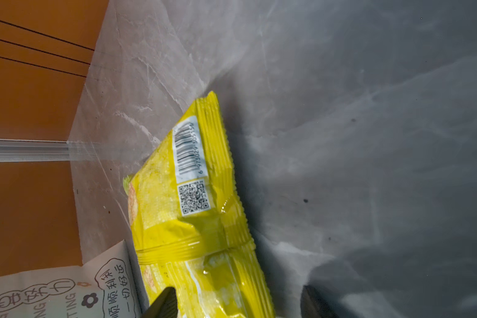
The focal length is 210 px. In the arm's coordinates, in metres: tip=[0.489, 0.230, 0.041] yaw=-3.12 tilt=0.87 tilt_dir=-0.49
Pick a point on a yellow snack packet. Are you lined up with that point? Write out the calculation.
Yellow snack packet: at (194, 247)
Going straight down, the gripper lands at: (243, 292)
Error right in the picture ≈ -0.024 m
Error up in the picture ≈ 0.017 m
Picture right, in the arm's axes = (cos(yaw), sin(yaw)) = (cos(-3.12), sin(-3.12)) = (-1.000, -0.022)
Picture up, in the arm's axes = (-sin(yaw), cos(yaw)) = (0.022, -1.000)
Move = error right × picture right + error up × picture up = -0.024 × (-1.000, -0.022) + 0.017 × (0.022, -1.000) = (0.024, -0.016) m
New position = tip + move = (0.489, 0.230) + (0.024, -0.016) = (0.513, 0.214) m
Length of the move = √(0.024² + (-0.016)²) = 0.029 m
Lined up (within 0.02 m)? 0.029 ≥ 0.02, so no
